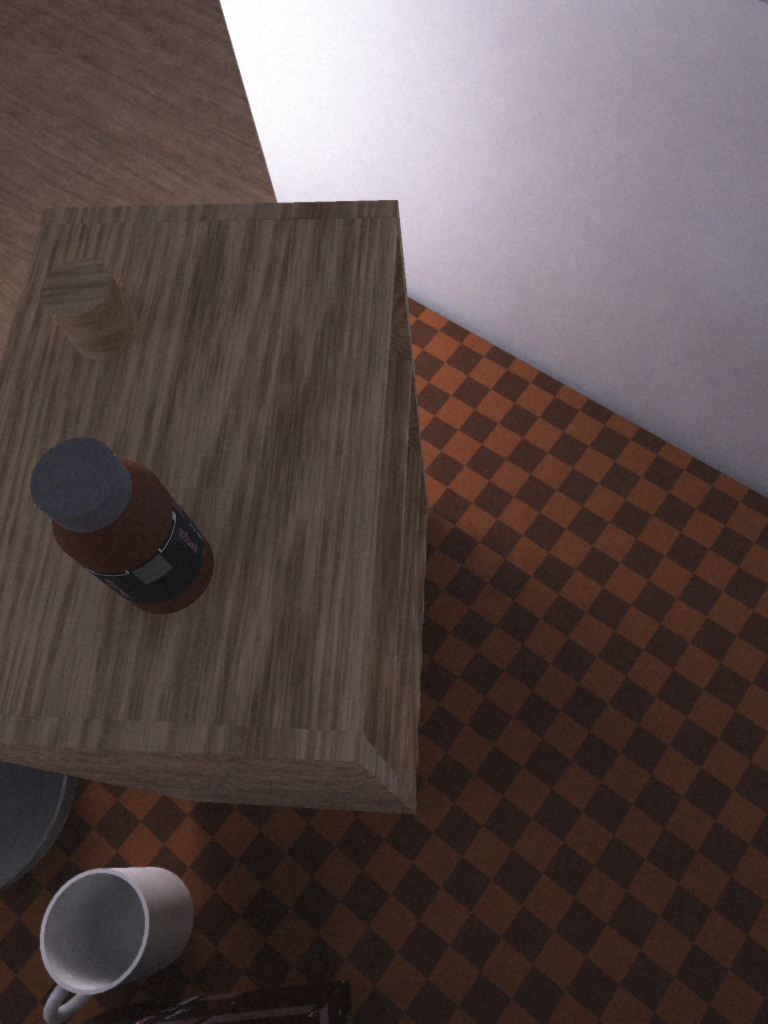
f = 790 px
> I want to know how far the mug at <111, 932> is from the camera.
About 66.2 centimeters.
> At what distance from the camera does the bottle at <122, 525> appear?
About 27.6 centimeters.
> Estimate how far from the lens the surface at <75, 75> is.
About 214.4 centimeters.
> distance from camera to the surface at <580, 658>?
About 72.1 centimeters.
